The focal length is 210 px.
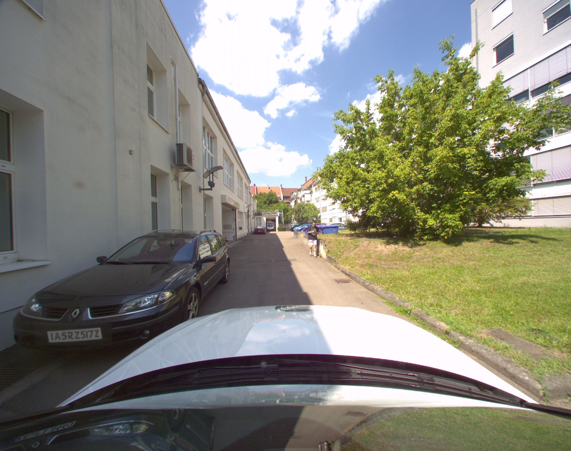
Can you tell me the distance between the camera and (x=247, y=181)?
31893 mm

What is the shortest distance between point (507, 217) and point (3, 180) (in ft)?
74.8

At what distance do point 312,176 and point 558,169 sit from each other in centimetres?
1620

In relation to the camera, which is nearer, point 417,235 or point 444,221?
point 444,221

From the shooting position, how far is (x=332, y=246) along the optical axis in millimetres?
9423

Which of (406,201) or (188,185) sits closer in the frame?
(406,201)

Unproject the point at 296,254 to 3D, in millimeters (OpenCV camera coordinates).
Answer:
(379, 1584, 11392)

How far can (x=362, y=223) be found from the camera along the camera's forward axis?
11099mm

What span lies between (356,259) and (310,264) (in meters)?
1.79

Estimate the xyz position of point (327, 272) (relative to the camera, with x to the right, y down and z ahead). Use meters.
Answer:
(1.23, 1.57, 7.01)

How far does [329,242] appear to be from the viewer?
395 inches

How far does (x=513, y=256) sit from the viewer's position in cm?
600

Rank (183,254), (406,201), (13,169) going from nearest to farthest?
(13,169), (183,254), (406,201)

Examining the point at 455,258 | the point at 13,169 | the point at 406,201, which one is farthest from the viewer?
the point at 406,201

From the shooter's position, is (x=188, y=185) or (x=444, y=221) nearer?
(x=444, y=221)

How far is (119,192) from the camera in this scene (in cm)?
467

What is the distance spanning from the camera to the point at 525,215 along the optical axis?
607 inches

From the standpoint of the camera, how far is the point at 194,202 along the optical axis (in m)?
9.52

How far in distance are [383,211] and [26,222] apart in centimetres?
1007

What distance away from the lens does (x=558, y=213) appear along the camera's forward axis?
13794mm

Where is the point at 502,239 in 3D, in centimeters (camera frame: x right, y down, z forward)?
(793, 57, 796)

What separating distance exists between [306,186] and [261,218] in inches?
1240

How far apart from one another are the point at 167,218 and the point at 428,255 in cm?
867
